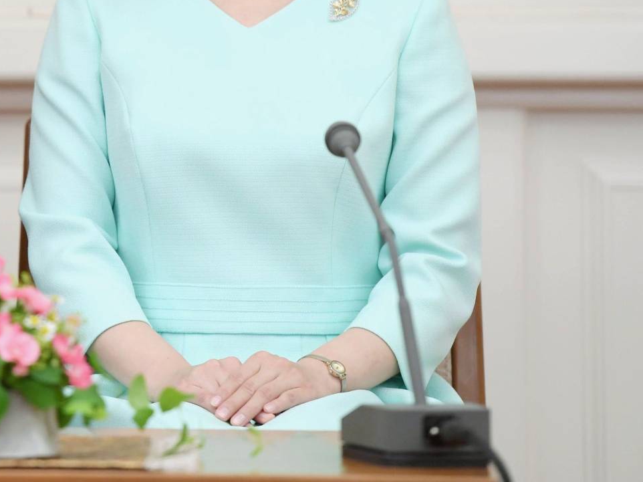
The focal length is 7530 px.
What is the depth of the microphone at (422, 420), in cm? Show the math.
Edge pixels: (337, 122), (503, 481)
Physical span across the line of sight ≈ 31.5 cm
Span in the image = sqrt((503 - 337)^2 + (481 - 122)^2) = 396 px
Depth = focal length * physical span / span in the image = 7530 * 31.5 / 396 = 599.0 cm
